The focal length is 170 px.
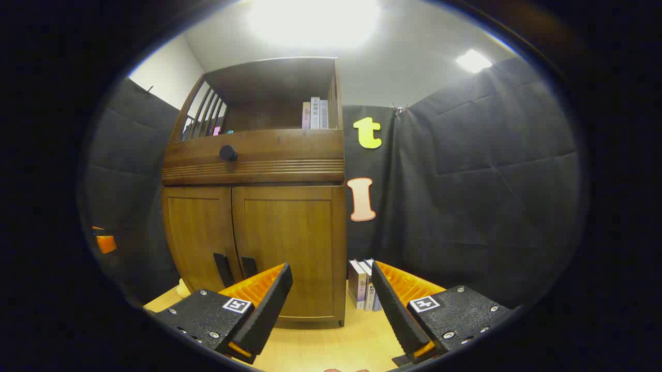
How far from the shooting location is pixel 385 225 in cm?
102.4

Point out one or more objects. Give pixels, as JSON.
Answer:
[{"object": "black cloth wall", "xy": [481, 196]}]

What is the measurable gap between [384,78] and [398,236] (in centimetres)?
144.2

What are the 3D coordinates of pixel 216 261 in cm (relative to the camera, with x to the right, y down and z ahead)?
(-28.4, 19.8, 29.9)

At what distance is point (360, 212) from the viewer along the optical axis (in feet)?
3.337

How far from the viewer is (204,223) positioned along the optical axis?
12.97 inches

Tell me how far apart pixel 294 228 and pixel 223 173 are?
0.228 metres

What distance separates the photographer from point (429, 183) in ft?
2.443

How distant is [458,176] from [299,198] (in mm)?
670

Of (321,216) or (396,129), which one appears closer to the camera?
(321,216)

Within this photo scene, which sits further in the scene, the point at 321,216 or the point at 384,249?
the point at 384,249

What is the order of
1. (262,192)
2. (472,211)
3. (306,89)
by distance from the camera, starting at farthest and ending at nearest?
(306,89) > (472,211) > (262,192)

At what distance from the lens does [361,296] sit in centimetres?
51.0

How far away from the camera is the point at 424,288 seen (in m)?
0.084

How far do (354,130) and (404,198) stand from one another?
1.993 feet

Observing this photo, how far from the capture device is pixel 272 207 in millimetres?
355

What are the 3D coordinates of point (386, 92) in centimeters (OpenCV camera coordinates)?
(46.5, -94.0, 112.8)

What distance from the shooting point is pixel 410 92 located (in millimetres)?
1089
